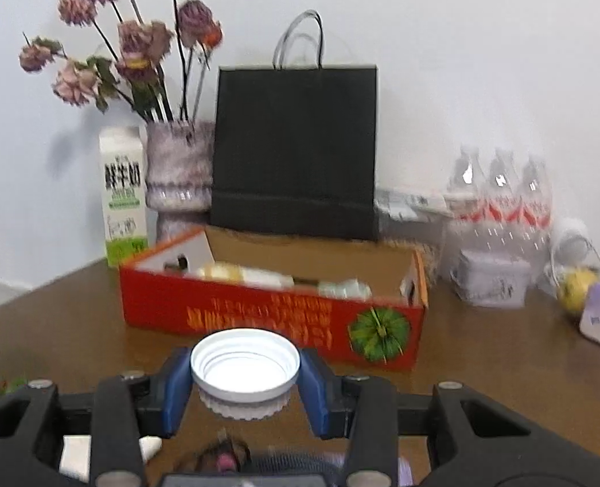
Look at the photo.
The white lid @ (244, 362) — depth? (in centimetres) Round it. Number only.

14

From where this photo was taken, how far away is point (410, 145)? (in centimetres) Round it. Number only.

70

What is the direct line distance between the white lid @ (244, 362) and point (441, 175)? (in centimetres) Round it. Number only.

64

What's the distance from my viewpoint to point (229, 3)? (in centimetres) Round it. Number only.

70

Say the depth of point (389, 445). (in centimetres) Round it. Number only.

7

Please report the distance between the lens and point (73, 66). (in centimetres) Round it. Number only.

55

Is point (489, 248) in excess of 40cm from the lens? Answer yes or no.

Yes.

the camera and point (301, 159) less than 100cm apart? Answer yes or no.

Yes.

